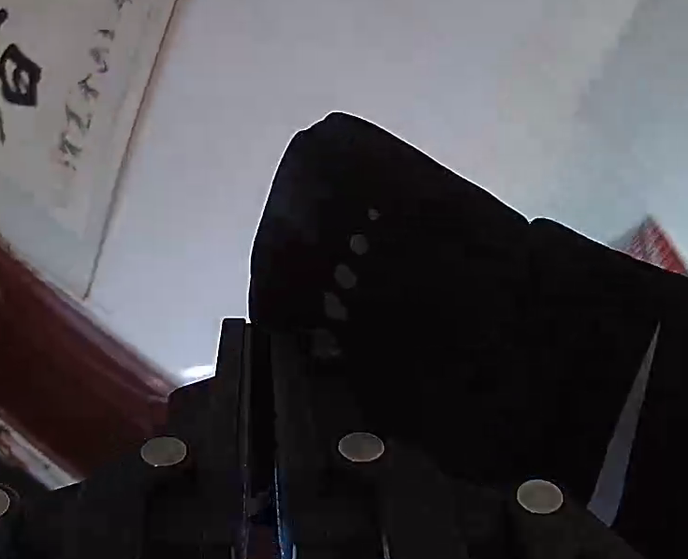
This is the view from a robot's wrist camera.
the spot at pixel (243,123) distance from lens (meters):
0.98
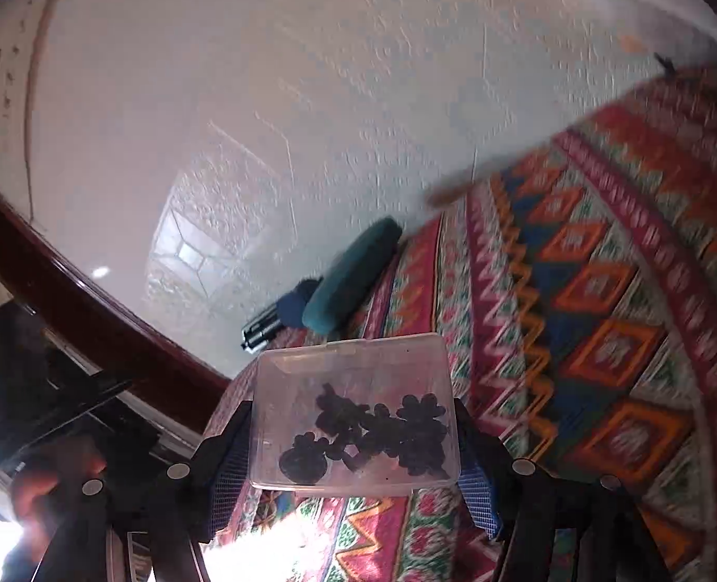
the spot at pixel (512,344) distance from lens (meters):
0.13
